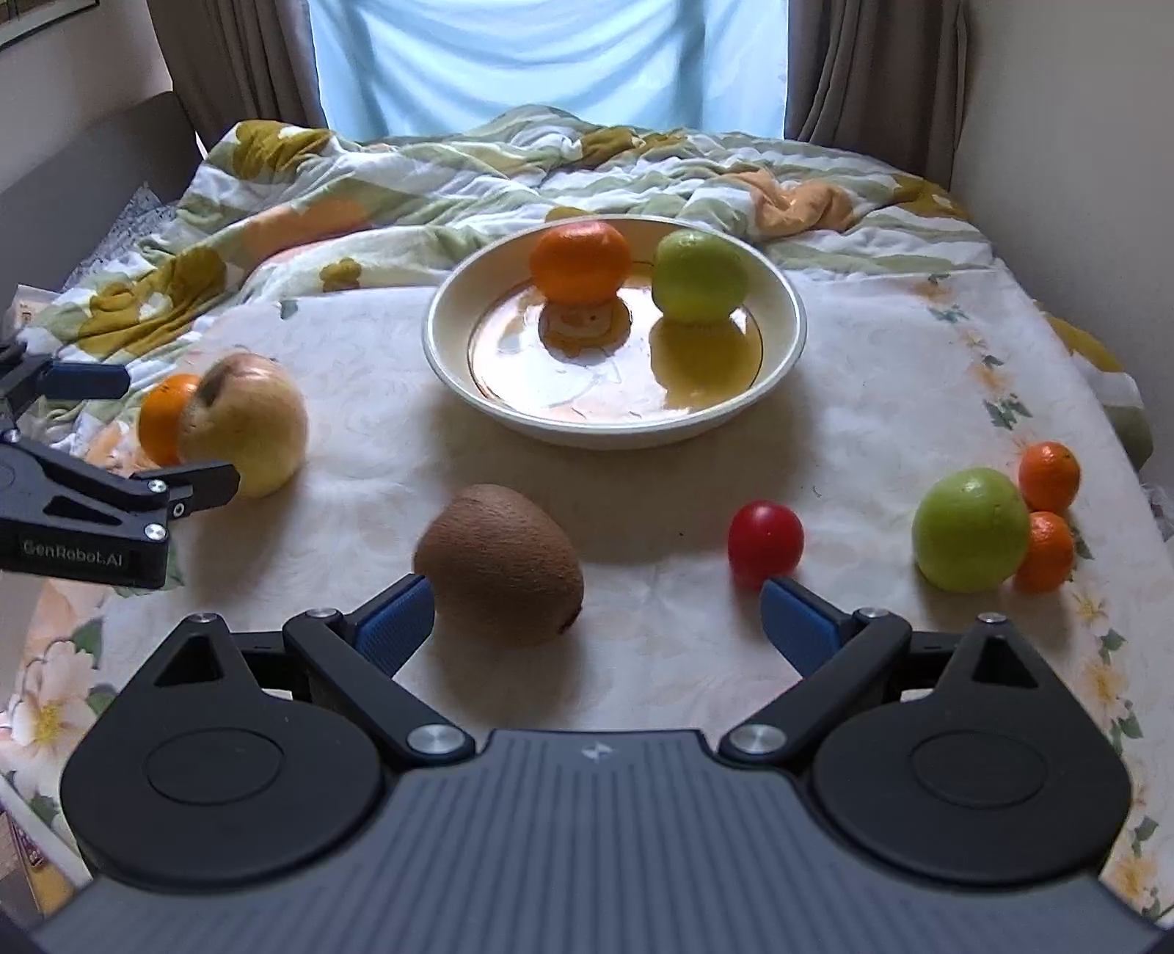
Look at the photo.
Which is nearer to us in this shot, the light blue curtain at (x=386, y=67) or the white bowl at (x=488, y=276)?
The white bowl is closest.

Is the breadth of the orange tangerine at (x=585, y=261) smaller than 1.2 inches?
no

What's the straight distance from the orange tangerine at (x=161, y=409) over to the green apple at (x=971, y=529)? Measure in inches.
That's roughly 14.8 inches.

